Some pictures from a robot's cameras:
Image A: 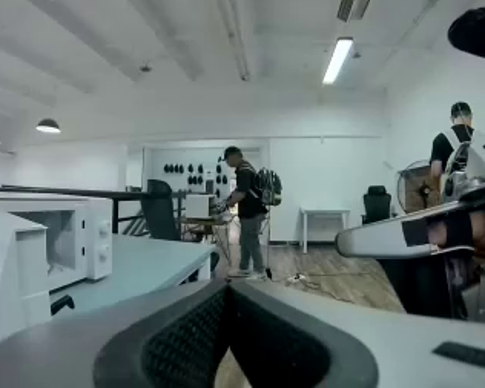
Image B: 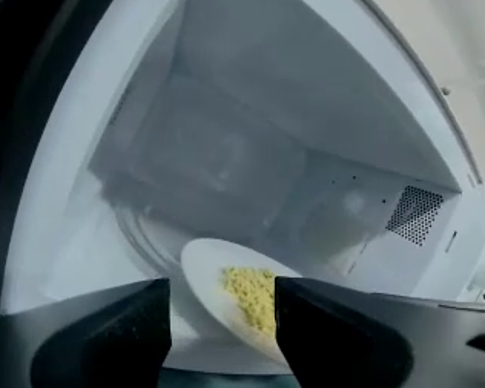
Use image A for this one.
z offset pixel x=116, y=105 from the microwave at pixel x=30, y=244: 15.3 feet
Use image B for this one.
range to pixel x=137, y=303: 0.2 feet
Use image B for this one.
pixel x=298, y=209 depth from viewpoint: 1.3 feet
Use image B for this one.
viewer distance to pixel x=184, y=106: 1.1 feet
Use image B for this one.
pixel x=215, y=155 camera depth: 1.2 feet
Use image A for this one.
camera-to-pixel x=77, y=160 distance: 15.5 feet
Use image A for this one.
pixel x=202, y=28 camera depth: 10.2 feet
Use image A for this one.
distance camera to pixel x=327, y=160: 14.7 feet
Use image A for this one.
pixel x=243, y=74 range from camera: 14.1 feet
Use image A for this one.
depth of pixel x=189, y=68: 13.7 feet
